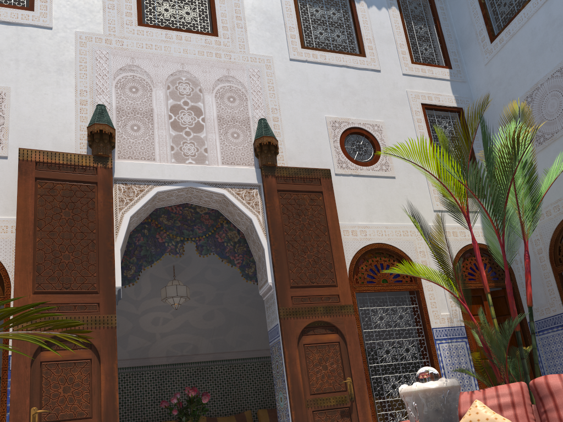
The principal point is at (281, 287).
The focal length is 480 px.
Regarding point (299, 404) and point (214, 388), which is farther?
point (214, 388)

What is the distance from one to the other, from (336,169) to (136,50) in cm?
182

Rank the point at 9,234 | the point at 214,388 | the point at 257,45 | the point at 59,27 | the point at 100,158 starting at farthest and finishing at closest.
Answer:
the point at 214,388 > the point at 257,45 > the point at 59,27 > the point at 100,158 > the point at 9,234

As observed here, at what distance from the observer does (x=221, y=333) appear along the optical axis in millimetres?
5642

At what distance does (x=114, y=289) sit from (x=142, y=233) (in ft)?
2.23

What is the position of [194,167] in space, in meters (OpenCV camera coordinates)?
(-0.65, -0.89, 3.57)

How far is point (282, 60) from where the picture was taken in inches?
164

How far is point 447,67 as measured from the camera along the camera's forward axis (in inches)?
187

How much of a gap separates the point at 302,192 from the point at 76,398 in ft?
7.05

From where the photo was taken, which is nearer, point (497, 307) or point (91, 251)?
point (91, 251)

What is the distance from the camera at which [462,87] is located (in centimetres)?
474

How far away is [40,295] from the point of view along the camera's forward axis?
290 cm

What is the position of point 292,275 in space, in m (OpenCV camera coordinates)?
(0.08, -0.08, 3.49)

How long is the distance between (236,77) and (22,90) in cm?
159

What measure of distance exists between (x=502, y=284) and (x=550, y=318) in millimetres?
455

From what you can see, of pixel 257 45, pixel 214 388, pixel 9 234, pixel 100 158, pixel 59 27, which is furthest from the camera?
pixel 214 388

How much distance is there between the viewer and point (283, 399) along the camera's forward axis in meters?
3.34

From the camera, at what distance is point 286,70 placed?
13.6 feet

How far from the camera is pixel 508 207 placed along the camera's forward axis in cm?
327

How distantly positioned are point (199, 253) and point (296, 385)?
1.26 m

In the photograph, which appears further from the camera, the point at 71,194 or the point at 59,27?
the point at 59,27

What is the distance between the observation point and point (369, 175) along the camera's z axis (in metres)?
4.06

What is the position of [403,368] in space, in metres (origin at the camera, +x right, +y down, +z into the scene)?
(1.57, 1.05, 6.21)
